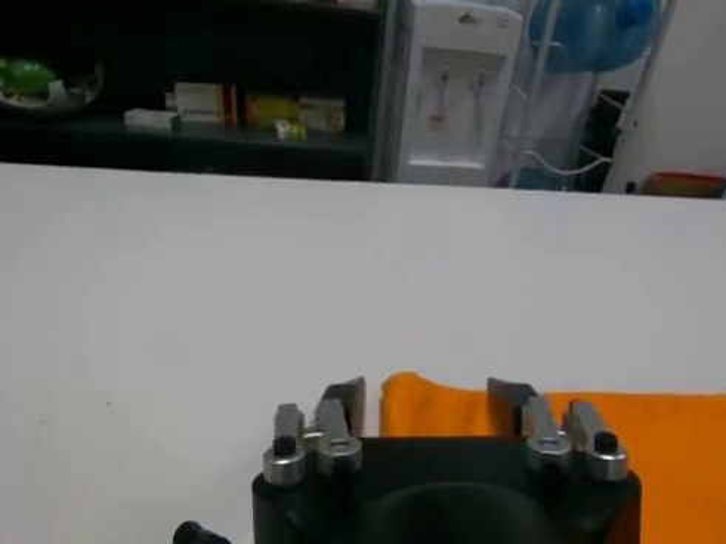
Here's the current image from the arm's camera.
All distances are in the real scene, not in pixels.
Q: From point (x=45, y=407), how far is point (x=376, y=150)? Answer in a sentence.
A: Point (x=45, y=407) and point (x=376, y=150) are 140 centimetres apart.
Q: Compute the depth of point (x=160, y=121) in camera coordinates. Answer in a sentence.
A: Point (x=160, y=121) lies at roughly 147 centimetres from the camera.
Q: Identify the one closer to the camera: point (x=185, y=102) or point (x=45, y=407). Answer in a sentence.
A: Looking at point (x=185, y=102) and point (x=45, y=407), what sits nearer the lens is point (x=45, y=407).
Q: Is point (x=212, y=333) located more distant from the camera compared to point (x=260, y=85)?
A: nope
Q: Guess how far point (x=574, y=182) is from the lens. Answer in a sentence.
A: Seen from the camera, point (x=574, y=182) lies at a depth of 170 centimetres.
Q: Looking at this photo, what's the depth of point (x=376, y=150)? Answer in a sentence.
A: Seen from the camera, point (x=376, y=150) lies at a depth of 154 centimetres.
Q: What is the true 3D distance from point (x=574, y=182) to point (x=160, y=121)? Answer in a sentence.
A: Between point (x=574, y=182) and point (x=160, y=121), the distance is 138 centimetres.
